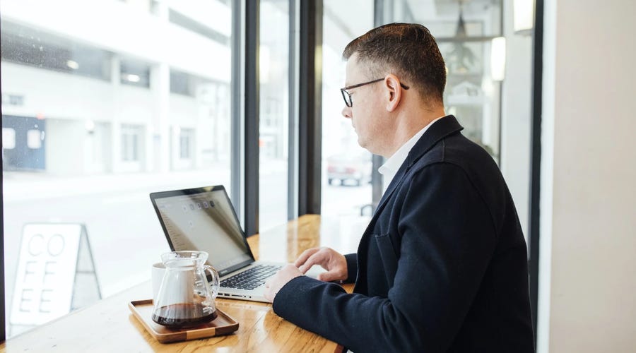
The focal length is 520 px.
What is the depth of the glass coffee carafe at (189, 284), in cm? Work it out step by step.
Endpoints: (185, 250), (185, 327)
True size ≈ 16.0 cm
Size in the image = 327 − 250 = 77 px
Distance = focal length × true size ÷ size in the image = 520 × 16.0 ÷ 77 = 108.1 cm
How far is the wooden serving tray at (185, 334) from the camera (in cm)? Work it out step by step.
Endpoints: (129, 310), (239, 327)
True size ≈ 22.8 cm
Size in the image = √((239 − 129)² + (327 − 310)²) = 111 px
Distance = focal length × true size ÷ size in the image = 520 × 22.8 ÷ 111 = 106.8 cm
